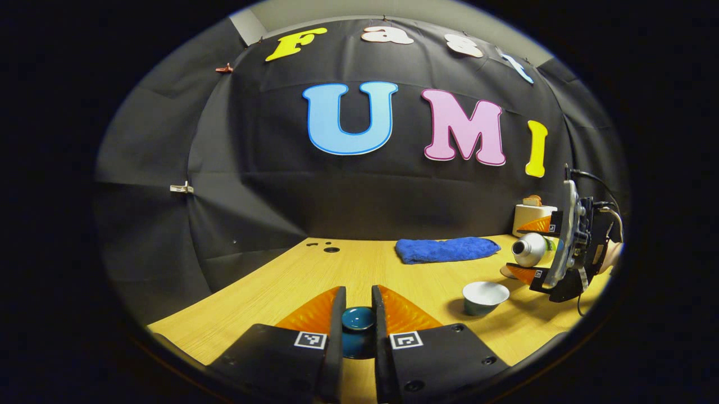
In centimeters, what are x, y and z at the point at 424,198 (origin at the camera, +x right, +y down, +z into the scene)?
(24.3, -2.3, 63.0)

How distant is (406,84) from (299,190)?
2.054 feet

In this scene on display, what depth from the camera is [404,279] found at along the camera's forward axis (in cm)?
36.8

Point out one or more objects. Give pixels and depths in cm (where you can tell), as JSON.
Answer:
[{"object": "pale toaster-like box", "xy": [528, 216]}, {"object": "dark teal teacup lid", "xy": [358, 318], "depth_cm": 9.5}, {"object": "blue cloth", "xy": [446, 248], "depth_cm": 50.2}, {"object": "white teacup", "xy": [485, 296], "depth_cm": 20.1}, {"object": "wooden counter", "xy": [291, 281], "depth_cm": 33.5}, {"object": "silver water bottle", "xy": [531, 249]}]

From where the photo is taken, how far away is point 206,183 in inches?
19.62

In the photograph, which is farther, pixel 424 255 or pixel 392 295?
pixel 424 255

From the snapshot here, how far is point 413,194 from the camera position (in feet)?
2.061

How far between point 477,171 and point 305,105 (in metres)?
0.719

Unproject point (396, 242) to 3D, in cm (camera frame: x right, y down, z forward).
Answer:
(14.1, 16.4, 64.4)

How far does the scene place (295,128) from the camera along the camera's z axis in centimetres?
57.2

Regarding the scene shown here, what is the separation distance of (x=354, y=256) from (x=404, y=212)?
0.265 metres

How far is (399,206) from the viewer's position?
25.43 inches

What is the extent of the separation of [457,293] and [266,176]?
739mm

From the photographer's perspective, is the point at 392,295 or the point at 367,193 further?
the point at 367,193

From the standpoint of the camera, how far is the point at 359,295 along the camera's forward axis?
11.66 inches

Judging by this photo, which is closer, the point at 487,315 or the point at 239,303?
the point at 487,315

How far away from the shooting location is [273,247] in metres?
0.687

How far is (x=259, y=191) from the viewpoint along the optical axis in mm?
643
